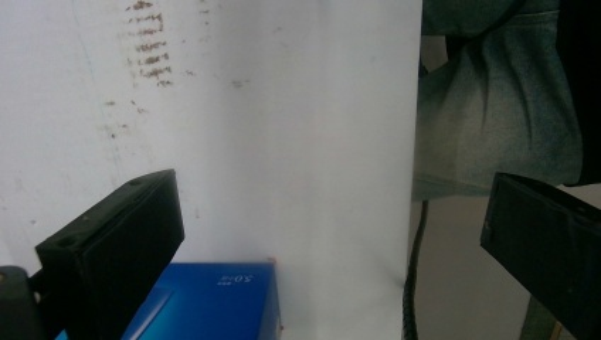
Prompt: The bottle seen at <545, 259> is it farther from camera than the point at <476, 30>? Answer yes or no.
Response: Not in frame

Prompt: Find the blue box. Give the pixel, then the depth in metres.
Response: <214, 303>, 0.279 m

